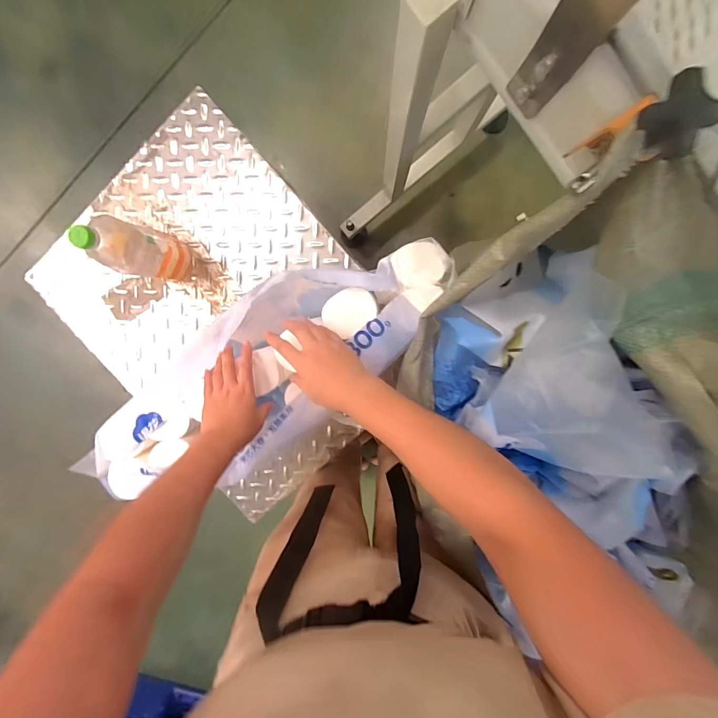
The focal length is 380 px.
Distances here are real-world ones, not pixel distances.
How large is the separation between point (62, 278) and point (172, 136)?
0.34 m

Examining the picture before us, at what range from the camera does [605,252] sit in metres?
0.35

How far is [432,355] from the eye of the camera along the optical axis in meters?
0.49

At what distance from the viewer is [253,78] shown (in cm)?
114.0

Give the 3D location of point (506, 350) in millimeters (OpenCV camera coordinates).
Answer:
(166, -9, 429)

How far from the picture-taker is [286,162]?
3.761 feet

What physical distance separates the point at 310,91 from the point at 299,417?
3.524 ft

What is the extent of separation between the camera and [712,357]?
342 millimetres

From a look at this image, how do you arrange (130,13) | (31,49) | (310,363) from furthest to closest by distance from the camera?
(31,49), (130,13), (310,363)

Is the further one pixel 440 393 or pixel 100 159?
pixel 100 159

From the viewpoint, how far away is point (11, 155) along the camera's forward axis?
1177mm

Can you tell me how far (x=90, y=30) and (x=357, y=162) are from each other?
890mm

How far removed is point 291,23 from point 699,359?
4.402 ft

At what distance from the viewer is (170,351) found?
73.0 cm

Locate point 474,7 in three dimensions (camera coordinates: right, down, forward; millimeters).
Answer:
(104, -317, 342)

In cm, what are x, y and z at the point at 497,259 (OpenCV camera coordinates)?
(13.1, -9.5, 36.0)

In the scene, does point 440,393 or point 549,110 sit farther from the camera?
point 440,393

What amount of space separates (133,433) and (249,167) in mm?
492

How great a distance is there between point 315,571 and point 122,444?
0.40 meters

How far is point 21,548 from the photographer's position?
1.71 meters

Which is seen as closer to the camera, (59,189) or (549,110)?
(549,110)

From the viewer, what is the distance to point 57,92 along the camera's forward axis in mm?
1154

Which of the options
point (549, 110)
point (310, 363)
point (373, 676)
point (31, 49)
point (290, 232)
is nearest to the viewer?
point (373, 676)
